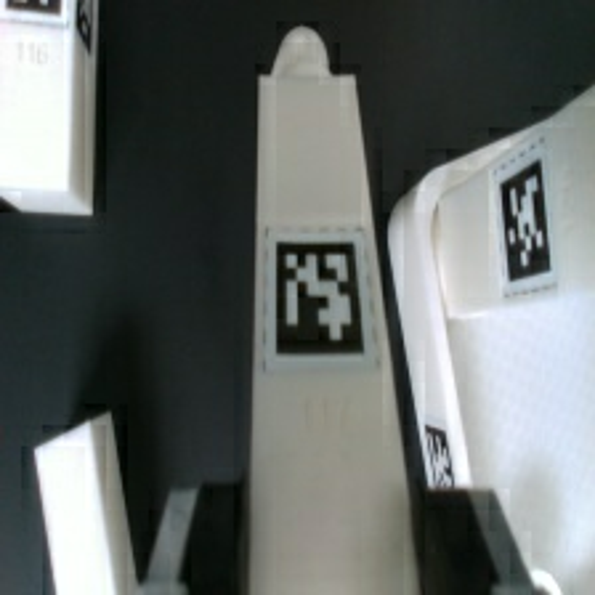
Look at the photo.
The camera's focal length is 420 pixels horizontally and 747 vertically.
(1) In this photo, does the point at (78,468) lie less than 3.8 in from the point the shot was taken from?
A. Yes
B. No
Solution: B
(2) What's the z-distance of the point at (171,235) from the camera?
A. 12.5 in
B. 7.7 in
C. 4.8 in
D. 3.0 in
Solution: B
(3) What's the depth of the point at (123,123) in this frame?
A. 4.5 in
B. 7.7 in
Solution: B
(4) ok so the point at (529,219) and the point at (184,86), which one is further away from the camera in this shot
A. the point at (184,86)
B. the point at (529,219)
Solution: A
